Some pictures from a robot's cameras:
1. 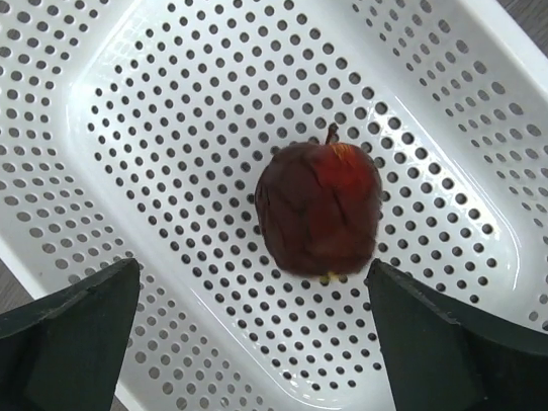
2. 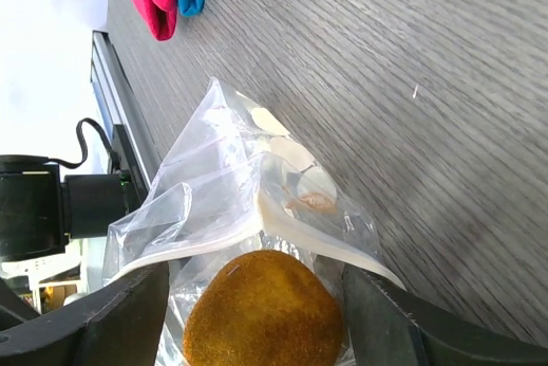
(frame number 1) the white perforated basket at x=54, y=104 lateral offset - 13.6 centimetres to the left.
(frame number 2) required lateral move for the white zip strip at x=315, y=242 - Right.
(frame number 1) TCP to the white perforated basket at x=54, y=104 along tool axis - 15.0 centimetres.
